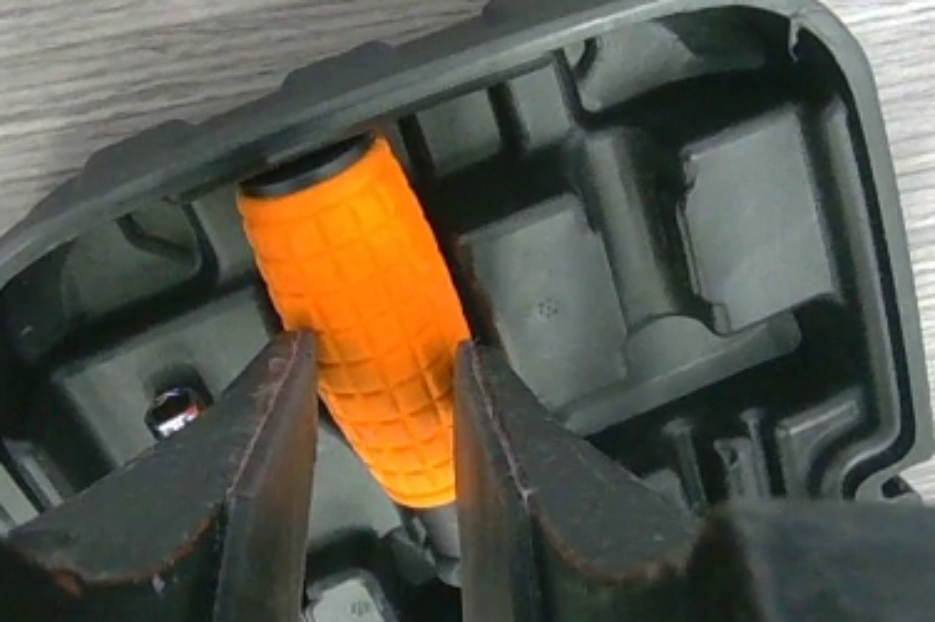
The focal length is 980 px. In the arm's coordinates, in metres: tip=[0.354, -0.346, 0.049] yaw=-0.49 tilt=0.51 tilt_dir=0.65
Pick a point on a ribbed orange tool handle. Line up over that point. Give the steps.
Ribbed orange tool handle: pixel (346, 247)
Spot straight below the gripper: (379, 356)
Gap right in the picture ~ -0.005 m
Gap up in the picture ~ 0.020 m
Picture right, in the arm's axes = (cos(yaw), sin(yaw)) = (cos(-0.49), sin(-0.49)) = (0.882, -0.471)
Picture up, in the arm's axes = (-sin(yaw), cos(yaw)) = (0.471, 0.882)
Move = gap right * picture right + gap up * picture up = -0.005 * (0.882, -0.471) + 0.020 * (0.471, 0.882) = (0.005, 0.020) m
Goal = tip + move = (0.354, -0.346) + (0.005, 0.020) = (0.359, -0.326) m
Distance to move = sqrt(0.005**2 + 0.020**2) = 0.021 m
Lined up before the move (within 0.02 m)? 0.021 >= 0.02, so no
